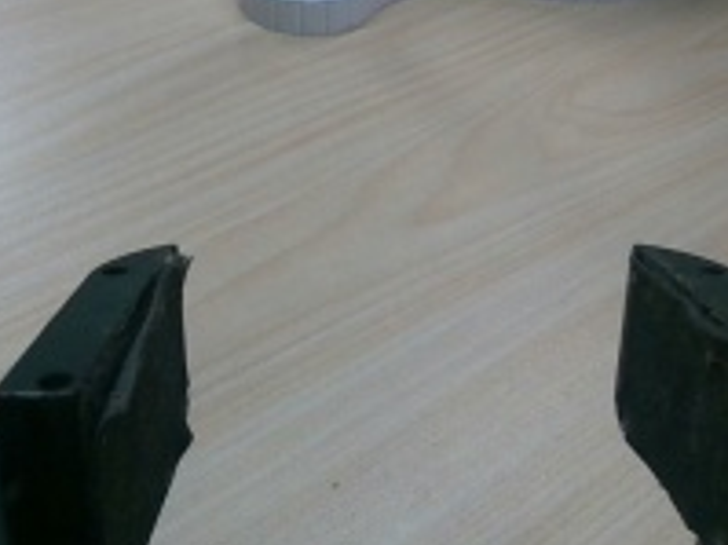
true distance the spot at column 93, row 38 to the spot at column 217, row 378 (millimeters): 165
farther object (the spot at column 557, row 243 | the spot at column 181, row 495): spot at column 557, row 243
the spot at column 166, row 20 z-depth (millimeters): 312
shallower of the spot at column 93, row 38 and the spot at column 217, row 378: spot at column 217, row 378
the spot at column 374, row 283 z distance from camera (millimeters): 231
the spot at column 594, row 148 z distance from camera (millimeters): 277
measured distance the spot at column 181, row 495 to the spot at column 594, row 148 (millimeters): 180
